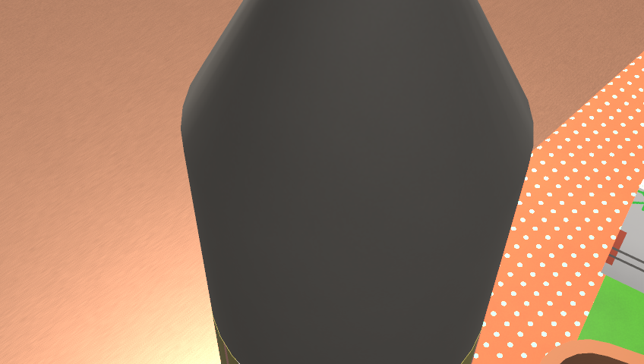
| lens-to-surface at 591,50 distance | 1.50 m |
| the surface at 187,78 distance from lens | 1.45 m |
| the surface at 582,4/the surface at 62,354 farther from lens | the surface at 582,4 |
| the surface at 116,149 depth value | 1.36 m |
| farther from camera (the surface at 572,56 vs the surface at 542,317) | the surface at 572,56 |
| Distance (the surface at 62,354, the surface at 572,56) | 0.94 m |
